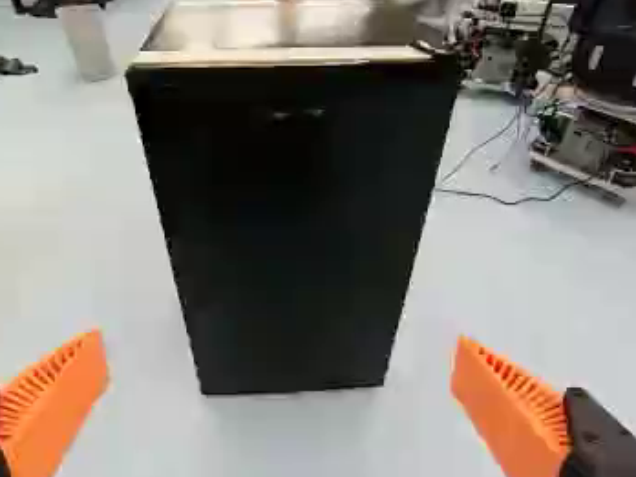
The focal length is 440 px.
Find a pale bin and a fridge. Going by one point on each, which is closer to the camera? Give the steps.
Pale bin: pixel (90, 44), depth ≈ 262.0 cm
Fridge: pixel (289, 220), depth ≈ 74.2 cm
Depths: 74.2 < 262.0
Closer: fridge
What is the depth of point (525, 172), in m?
1.883
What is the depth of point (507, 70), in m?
2.372
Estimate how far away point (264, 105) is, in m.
0.613
